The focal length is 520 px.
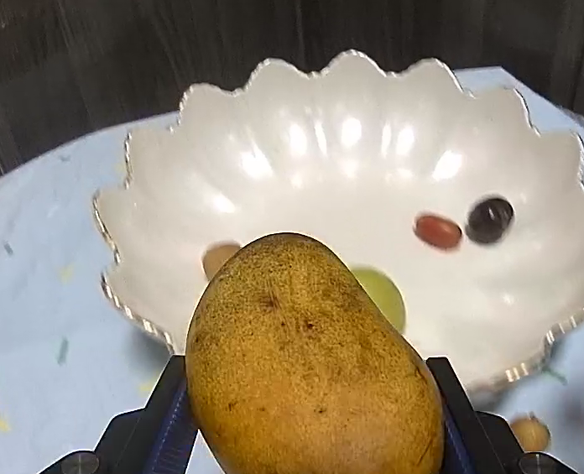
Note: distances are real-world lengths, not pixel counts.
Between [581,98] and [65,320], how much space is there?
509 mm

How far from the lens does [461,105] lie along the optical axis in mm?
345

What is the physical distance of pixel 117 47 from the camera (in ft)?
1.624

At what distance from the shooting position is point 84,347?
276mm

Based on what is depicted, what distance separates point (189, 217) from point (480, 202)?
18.1 cm

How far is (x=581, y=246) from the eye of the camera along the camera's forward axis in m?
0.244

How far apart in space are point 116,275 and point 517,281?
21.6 centimetres

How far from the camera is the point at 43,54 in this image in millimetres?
435

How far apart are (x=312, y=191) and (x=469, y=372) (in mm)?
176

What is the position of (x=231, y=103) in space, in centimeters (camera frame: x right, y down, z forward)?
(-4.3, -9.4, 35.5)

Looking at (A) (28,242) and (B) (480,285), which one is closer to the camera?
(B) (480,285)

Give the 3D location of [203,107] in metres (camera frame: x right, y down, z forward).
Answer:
(-0.061, -0.089, 0.343)

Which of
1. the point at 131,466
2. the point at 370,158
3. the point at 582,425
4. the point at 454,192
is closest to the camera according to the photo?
the point at 131,466

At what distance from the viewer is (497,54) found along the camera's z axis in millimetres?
505

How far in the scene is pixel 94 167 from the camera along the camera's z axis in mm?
407

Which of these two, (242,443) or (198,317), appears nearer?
(242,443)

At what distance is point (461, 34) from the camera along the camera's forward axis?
1.713 ft
